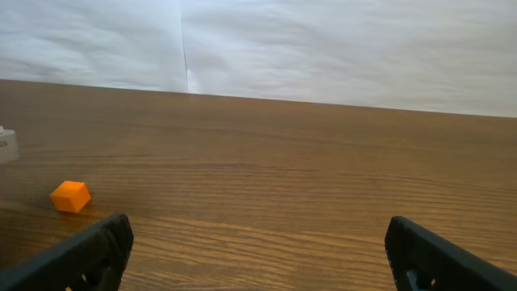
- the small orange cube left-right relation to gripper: left
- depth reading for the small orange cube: 313 millimetres
